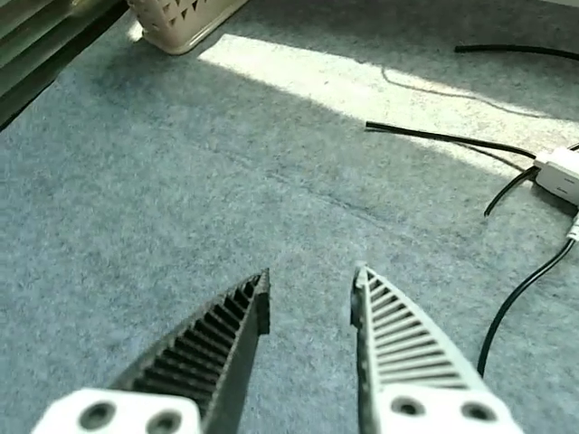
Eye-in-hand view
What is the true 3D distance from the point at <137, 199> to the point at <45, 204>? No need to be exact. 8 cm
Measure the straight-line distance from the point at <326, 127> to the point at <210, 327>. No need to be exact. 28 cm
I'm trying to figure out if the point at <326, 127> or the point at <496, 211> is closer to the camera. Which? the point at <496, 211>
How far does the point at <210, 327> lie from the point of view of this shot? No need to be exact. 10 cm
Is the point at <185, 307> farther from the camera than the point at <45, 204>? no
